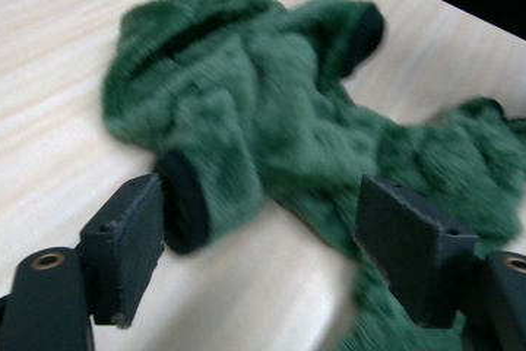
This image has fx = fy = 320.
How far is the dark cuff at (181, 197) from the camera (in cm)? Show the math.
Actual size ≈ 4.8 cm
Edges: (175, 152), (190, 251)
Size in pixels = √((190 − 175)² + (251 − 152)²) = 100 px
Depth = focal length × actual size / size in pixels = 320 × 4.8 / 100 = 15.4 cm
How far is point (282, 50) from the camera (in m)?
0.173
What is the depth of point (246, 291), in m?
0.152
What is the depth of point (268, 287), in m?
0.154
